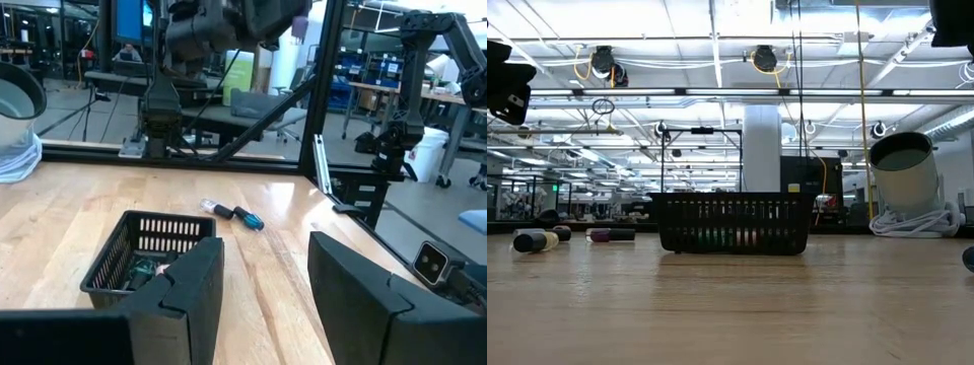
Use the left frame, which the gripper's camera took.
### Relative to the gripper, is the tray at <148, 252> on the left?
yep

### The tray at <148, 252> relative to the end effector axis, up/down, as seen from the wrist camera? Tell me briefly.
Just 17.4 centimetres down.

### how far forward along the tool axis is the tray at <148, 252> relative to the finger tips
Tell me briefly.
Around 27.8 centimetres forward.

